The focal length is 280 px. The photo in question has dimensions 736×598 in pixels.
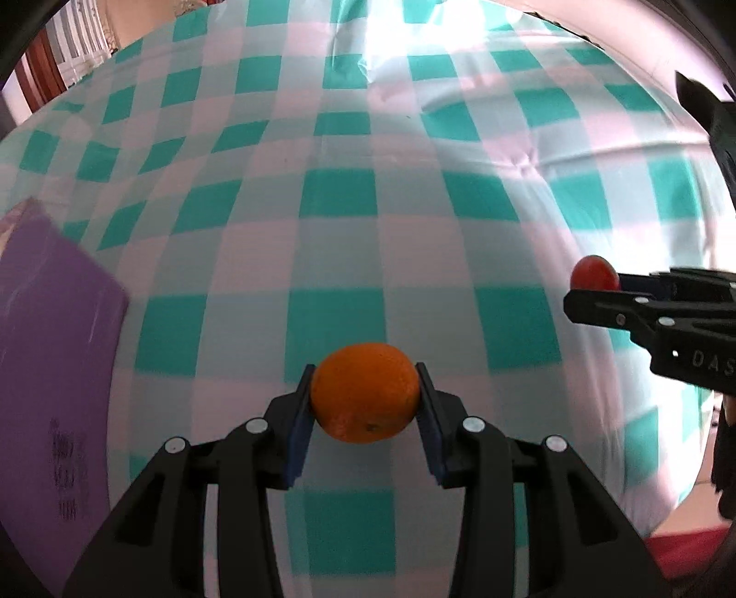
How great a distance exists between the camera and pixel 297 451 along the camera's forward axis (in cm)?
7.1

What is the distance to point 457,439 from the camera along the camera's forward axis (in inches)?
2.70

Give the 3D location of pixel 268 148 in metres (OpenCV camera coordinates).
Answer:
(-0.093, -0.147, 0.228)

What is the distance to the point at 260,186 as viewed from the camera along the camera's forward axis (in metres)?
0.20

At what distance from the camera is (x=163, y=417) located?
5.04 inches

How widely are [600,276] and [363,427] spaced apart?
134 mm

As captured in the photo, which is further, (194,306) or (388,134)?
(388,134)

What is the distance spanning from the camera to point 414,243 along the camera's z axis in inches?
7.09

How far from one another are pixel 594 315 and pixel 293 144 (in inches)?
10.54

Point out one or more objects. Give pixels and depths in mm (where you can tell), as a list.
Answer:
- purple board (50,340)
- red fruit (593,272): 112 mm

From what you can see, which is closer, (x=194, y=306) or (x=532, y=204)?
(x=194, y=306)

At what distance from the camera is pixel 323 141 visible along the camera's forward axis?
0.23 m

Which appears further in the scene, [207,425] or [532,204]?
[532,204]

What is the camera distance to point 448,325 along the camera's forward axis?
0.16m

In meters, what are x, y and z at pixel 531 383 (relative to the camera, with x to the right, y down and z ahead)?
(0.096, 0.046, 0.141)

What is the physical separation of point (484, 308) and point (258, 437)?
0.14 metres

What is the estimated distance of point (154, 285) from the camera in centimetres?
16.5

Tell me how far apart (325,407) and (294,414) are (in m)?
0.01
